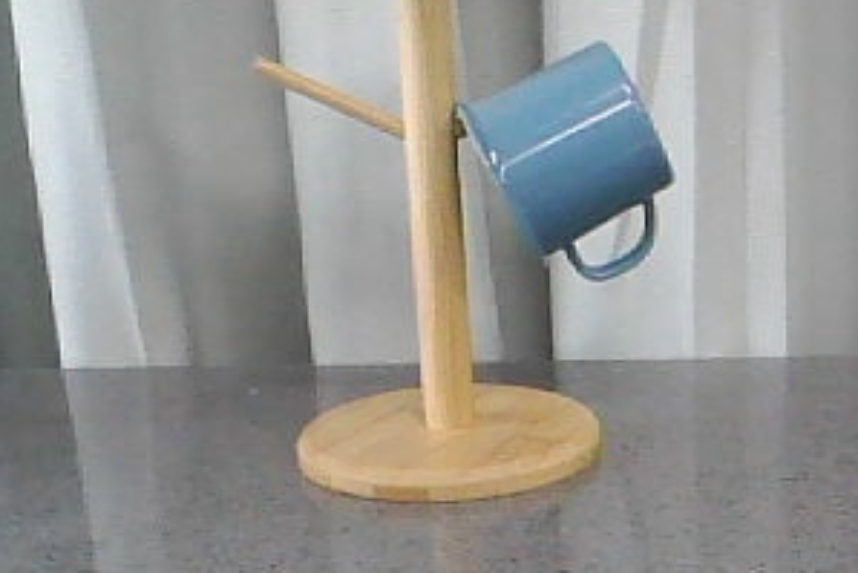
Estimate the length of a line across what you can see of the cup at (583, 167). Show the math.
Real size ≈ 6.4 cm
Endpoints: (513, 203), (655, 132)
Size in pixels = √((655 − 513)² + (203 − 132)²) = 159 px
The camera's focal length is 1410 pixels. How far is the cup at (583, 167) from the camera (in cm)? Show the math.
Depth = focal length × real size / size in pixels = 1410 × 6.4 / 159 = 56.8 cm
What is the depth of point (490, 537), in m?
0.529
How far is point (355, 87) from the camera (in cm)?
72.8
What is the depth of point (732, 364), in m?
0.744
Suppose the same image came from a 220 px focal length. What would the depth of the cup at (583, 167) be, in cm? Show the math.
Depth = focal length × real size / size in pixels = 220 × 6.4 / 159 = 8.9 cm
